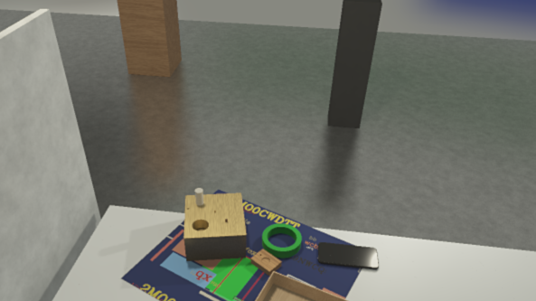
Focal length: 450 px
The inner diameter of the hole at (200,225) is 4.2 centimeters.
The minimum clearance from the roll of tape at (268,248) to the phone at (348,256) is 4.4 centimeters.
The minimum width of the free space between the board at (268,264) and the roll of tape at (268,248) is 0.9 centimeters.
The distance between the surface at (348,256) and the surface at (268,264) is 20.5 centimeters.
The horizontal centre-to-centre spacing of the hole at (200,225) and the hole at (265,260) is 17.0 centimeters.
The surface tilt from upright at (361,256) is 90 deg.
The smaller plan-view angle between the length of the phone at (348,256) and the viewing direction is 86 deg.
